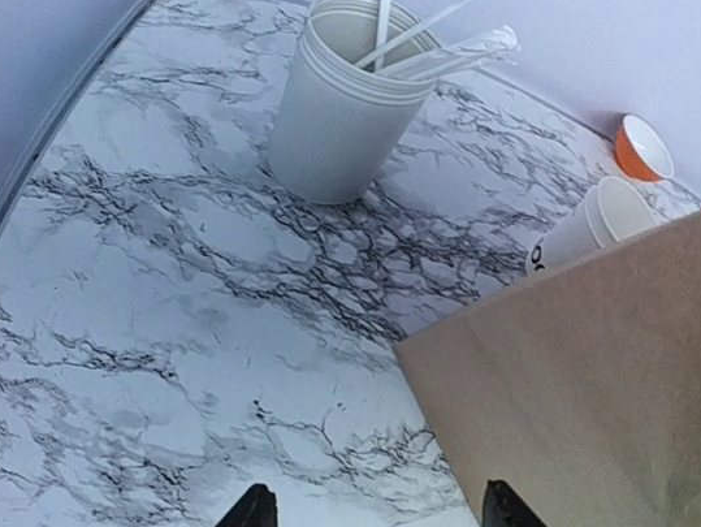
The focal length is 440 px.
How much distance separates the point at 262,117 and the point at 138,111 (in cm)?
12.3

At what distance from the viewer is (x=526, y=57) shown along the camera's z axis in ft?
1.822

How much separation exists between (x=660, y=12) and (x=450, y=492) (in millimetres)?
632

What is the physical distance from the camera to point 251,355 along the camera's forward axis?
31.8 cm

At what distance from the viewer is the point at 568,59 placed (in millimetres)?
536

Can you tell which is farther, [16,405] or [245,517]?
[16,405]

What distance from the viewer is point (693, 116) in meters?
0.543

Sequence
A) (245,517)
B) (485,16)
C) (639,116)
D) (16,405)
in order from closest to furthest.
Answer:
(245,517)
(16,405)
(485,16)
(639,116)

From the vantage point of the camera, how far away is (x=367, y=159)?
341mm

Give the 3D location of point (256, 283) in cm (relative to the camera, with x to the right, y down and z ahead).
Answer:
(-7.4, 1.5, 34.3)

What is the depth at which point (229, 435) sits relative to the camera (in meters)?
0.289

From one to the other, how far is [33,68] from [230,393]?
0.360m

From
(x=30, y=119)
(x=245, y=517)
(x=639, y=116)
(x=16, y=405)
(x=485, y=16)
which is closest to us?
(x=245, y=517)

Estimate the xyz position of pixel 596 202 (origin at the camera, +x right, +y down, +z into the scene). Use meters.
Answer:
(0.205, -0.053, 0.327)

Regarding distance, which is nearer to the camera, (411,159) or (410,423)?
(410,423)

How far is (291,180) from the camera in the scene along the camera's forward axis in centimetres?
37.2

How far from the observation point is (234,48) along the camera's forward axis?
0.441m

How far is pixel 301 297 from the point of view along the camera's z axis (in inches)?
13.75

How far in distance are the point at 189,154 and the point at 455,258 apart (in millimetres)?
266

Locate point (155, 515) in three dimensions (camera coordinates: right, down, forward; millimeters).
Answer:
(-137, 172, 249)

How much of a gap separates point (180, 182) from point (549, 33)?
0.511m

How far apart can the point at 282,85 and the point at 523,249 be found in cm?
30.9

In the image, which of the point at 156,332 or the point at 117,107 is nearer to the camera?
the point at 156,332
